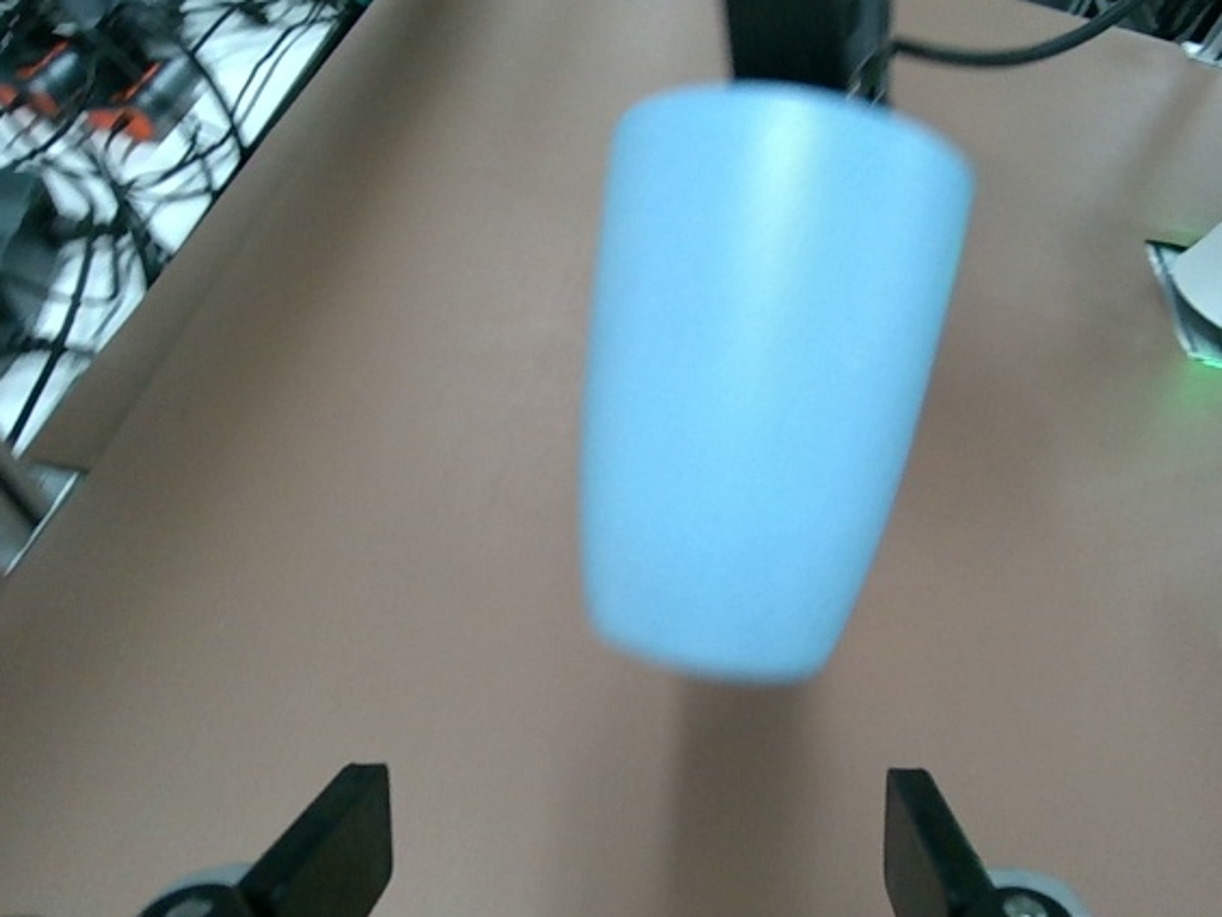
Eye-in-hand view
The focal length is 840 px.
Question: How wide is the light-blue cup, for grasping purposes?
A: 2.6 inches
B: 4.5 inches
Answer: A

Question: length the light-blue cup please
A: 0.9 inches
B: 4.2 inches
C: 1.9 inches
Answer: B

